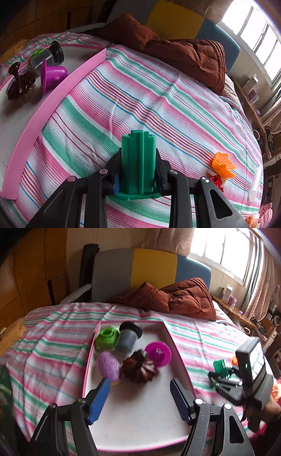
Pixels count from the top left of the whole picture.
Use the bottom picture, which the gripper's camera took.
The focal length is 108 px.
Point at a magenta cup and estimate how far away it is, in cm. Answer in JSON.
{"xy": [157, 353], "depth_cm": 20.7}
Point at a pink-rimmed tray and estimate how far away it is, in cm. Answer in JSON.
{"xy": [177, 349], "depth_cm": 22.9}
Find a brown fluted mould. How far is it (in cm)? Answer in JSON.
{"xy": [138, 368], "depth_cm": 18.0}
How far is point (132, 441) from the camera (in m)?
0.125
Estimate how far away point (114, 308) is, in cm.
39.3
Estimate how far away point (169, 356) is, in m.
0.202
